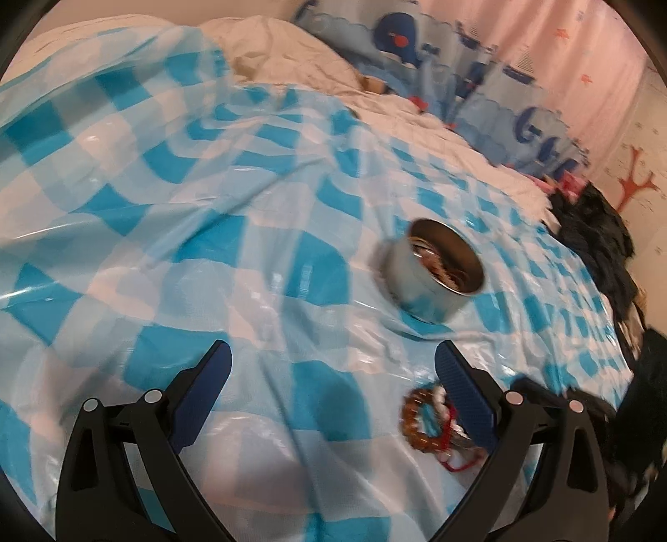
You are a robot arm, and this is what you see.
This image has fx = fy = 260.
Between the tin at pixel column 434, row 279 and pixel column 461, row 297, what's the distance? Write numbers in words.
Three centimetres.
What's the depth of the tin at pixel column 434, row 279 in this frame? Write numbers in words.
Twenty centimetres.
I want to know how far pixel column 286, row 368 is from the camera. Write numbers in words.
Fifteen centimetres.
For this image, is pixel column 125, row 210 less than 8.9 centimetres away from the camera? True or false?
False.
